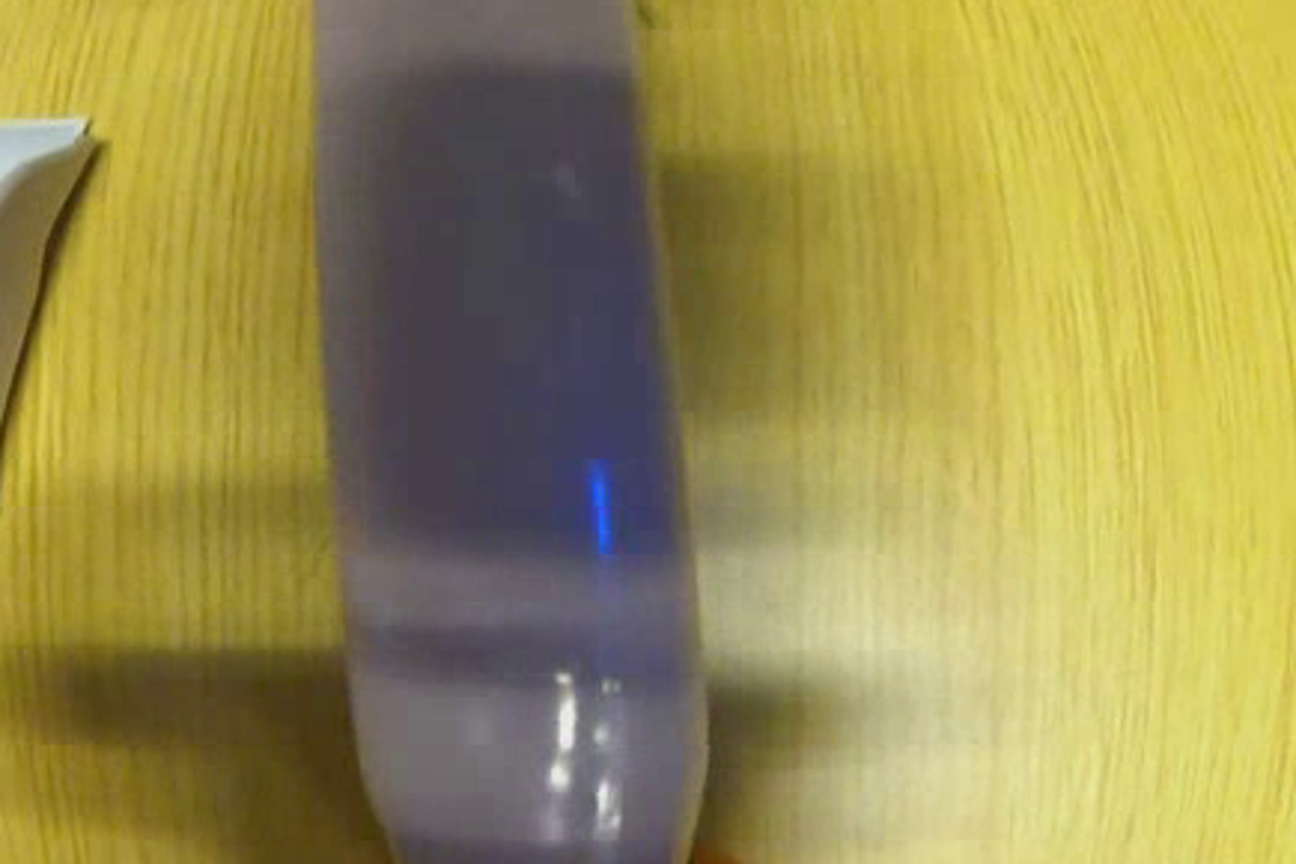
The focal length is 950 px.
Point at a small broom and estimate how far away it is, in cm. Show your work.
Pixel: (507, 394)
Endpoints: (349, 694), (698, 659)
Span in the image = √((698 - 349)² + (694 - 659)²) = 351 px
True span ≈ 3.4 cm
Depth = focal length · true span / span in the image = 950 · 3.4 / 351 = 9.2 cm
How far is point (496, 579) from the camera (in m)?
0.085
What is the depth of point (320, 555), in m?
0.134
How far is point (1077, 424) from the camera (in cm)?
13.0
